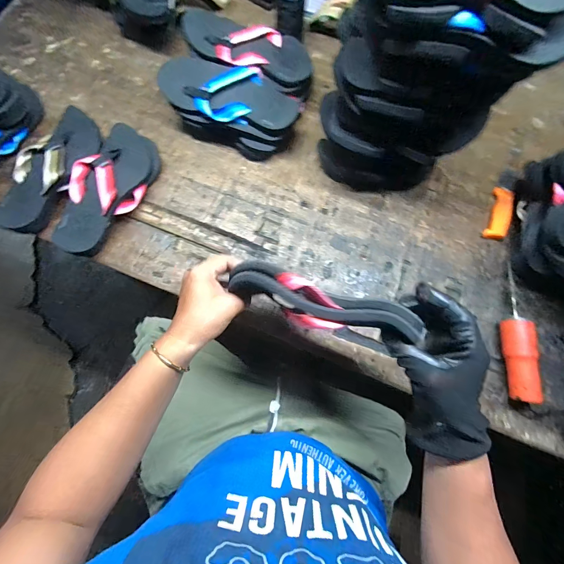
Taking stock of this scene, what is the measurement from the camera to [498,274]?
54.1 cm

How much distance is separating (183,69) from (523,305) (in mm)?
743

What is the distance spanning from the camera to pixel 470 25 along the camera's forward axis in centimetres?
31.7

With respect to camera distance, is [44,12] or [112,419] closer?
[112,419]

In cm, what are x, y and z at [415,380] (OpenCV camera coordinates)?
(13.9, 10.3, 30.9)

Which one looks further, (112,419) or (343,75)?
(343,75)

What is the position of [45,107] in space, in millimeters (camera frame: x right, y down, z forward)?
(-469, -347, 588)

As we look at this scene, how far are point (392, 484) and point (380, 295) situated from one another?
297 millimetres

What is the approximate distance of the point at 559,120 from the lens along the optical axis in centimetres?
64.4

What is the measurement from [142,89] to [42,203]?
0.325 m

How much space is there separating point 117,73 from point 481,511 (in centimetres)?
93.0

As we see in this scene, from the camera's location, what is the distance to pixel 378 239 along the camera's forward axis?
0.558 meters

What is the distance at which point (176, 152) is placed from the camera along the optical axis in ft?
1.903

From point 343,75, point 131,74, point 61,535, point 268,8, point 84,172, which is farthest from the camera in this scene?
point 268,8

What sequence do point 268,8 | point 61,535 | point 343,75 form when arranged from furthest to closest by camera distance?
point 268,8 > point 343,75 > point 61,535

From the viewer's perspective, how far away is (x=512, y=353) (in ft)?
1.570

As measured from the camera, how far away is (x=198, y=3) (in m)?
0.655

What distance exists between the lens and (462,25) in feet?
1.050

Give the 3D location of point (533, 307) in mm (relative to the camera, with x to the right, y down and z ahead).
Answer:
(460, 47, 543)

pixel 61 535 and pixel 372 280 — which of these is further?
pixel 372 280

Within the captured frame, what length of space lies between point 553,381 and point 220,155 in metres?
0.719

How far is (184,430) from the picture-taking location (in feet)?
1.547

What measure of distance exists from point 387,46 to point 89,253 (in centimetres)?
54.0
